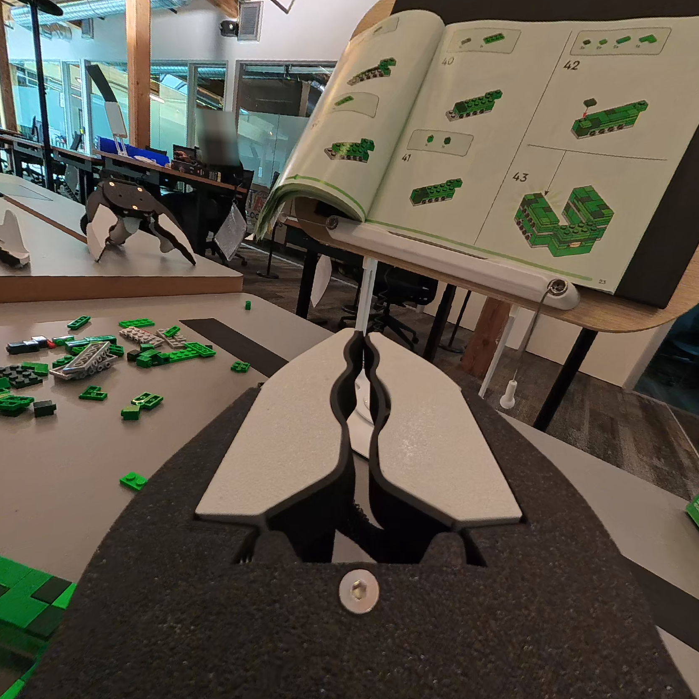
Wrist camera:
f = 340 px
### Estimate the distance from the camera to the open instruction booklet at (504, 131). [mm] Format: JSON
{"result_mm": 252}

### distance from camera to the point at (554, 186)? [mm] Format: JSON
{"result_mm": 232}

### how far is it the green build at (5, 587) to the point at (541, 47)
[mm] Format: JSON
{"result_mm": 421}

